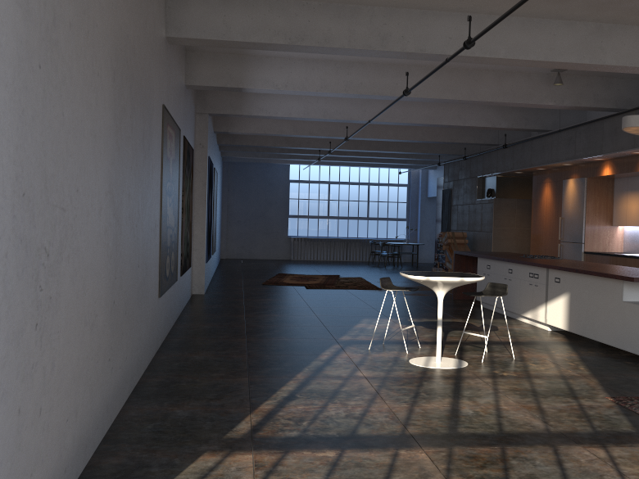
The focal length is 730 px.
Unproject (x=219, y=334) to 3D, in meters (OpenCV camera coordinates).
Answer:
(-1.26, 1.21, 9.25)

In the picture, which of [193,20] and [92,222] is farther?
[193,20]

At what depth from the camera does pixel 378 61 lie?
11.2 m

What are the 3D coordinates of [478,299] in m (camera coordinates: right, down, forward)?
(2.91, 1.09, 13.11)

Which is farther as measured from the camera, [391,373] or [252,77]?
[252,77]

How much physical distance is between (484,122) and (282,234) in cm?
1375

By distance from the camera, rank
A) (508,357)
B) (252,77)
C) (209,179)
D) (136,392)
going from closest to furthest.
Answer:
1. (136,392)
2. (508,357)
3. (252,77)
4. (209,179)

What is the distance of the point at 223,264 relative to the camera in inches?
914

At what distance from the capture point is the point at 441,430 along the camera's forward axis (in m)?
5.15

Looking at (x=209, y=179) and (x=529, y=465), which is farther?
(x=209, y=179)

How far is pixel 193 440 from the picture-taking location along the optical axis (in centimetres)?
482

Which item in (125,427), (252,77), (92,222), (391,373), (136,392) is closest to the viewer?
(92,222)

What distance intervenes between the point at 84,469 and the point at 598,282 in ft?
21.6

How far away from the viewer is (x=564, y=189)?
46.9ft

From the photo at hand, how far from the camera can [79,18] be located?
3.86m

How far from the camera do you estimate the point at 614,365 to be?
25.3 feet

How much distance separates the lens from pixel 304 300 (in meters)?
13.4

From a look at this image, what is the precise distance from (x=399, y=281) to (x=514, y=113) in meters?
5.64

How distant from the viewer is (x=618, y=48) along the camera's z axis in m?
8.70

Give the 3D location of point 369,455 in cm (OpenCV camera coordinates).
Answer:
(32, 137, 456)

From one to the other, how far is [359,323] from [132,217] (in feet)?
17.2

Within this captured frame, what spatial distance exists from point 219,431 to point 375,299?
357 inches

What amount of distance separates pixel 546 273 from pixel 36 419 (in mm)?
8328
